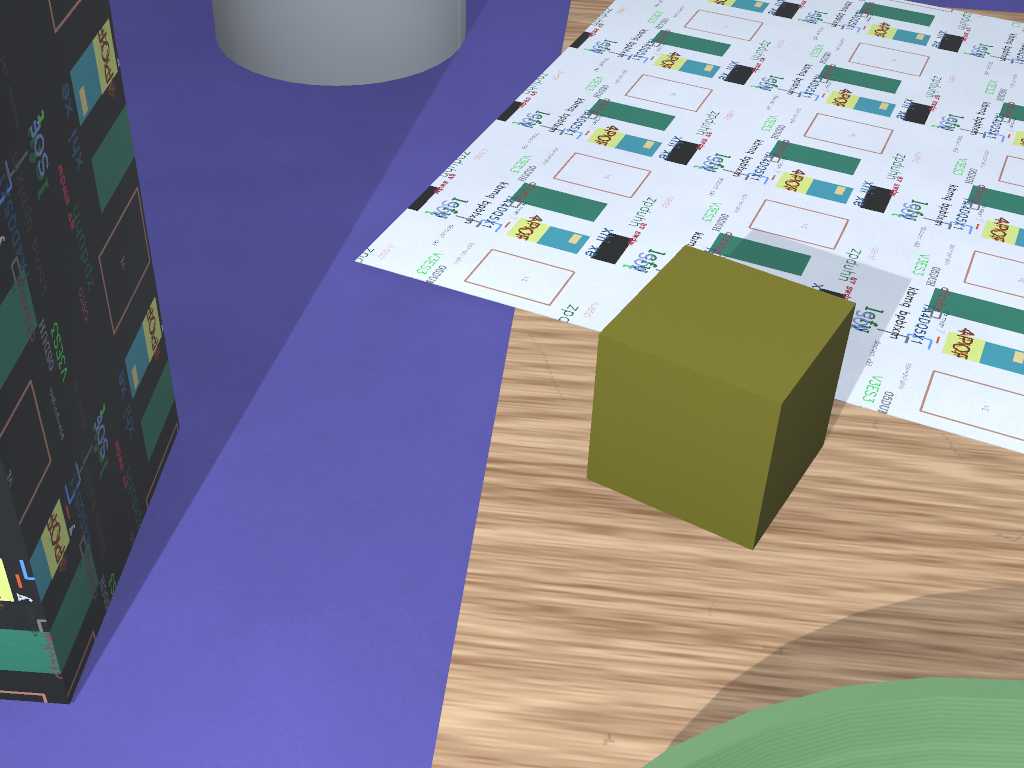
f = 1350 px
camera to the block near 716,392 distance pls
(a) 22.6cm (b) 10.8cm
a

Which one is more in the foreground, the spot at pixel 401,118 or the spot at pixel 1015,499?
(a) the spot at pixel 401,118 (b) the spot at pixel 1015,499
b

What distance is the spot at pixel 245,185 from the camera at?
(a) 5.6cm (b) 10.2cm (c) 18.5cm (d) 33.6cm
d

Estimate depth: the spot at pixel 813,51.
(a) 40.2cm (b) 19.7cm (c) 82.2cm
a

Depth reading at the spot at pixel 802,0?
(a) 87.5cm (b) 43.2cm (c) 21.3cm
b

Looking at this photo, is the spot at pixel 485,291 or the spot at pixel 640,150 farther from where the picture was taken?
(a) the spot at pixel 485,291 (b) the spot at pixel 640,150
b

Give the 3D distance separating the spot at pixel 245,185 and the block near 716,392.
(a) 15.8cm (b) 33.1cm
a

